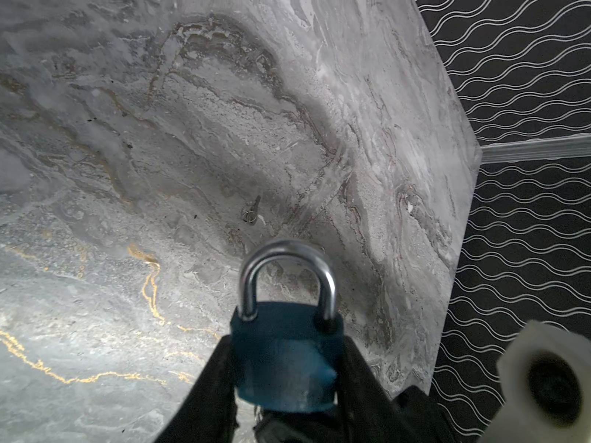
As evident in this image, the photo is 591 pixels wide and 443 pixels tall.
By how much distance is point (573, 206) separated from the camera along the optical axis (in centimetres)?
58.7

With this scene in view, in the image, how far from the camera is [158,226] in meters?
0.214

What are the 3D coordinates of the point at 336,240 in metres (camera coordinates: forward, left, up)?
(0.360, -0.058, -0.024)

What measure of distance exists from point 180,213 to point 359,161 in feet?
0.869

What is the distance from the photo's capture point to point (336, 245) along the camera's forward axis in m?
0.361

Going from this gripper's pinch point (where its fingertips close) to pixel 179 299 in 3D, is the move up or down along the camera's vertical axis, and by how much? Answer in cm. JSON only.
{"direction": "down", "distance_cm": 2.1}

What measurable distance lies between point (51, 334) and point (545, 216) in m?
0.895

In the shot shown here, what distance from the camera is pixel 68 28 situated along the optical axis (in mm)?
163

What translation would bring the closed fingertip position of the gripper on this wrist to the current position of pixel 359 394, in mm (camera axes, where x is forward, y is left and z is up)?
(-30, -20, 4)

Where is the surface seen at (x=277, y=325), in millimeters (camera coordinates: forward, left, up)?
(82, 6, -31)

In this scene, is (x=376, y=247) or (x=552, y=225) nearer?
(x=376, y=247)

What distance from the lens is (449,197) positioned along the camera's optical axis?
596 millimetres

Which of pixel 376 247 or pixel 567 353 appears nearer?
pixel 567 353

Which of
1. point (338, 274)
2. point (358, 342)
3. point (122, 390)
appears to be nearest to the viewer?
point (122, 390)

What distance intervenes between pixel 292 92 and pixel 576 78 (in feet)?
2.034

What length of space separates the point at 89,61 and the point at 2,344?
192mm

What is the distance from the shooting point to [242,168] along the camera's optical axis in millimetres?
258

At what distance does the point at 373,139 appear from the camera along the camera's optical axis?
1.292 ft

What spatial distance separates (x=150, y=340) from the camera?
220 mm

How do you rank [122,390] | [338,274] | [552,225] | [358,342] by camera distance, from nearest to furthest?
[122,390] → [338,274] → [358,342] → [552,225]

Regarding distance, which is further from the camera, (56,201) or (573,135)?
(573,135)

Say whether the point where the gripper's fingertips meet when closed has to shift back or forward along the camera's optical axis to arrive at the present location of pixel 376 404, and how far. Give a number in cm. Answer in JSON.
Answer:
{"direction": "back", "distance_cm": 3.3}

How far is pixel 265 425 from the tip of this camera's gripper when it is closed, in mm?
31

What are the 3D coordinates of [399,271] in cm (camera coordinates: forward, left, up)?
(47.6, -19.3, -8.7)

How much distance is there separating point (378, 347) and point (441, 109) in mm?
476

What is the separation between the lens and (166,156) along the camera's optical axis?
0.694ft

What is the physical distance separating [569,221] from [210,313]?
0.782m
